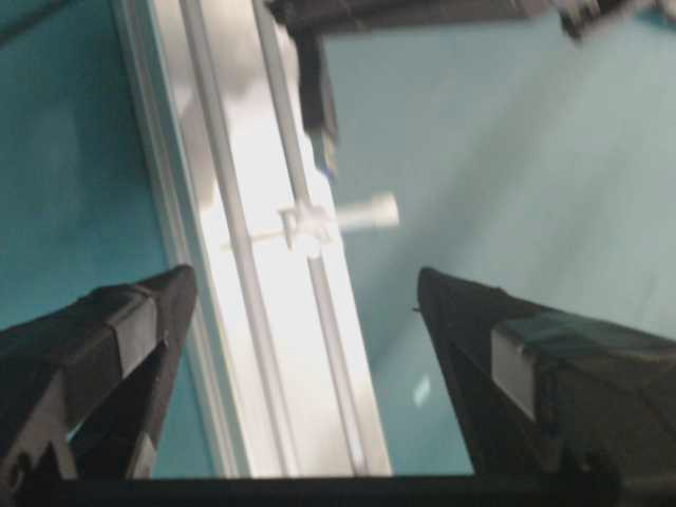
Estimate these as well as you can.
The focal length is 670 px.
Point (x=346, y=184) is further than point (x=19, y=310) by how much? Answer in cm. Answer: About 9.1 centimeters.
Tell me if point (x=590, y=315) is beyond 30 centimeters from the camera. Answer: Yes.
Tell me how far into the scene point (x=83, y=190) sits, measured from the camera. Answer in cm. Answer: About 22.9 centimeters.
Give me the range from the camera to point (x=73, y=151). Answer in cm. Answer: About 22.9 centimeters.
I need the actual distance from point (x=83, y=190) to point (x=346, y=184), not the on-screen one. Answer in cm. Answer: About 11.7 centimeters.
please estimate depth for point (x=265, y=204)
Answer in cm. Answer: About 24.2 centimeters.
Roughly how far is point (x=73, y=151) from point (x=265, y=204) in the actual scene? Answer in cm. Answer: About 6.8 centimeters.
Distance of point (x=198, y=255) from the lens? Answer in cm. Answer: About 23.0 centimeters.
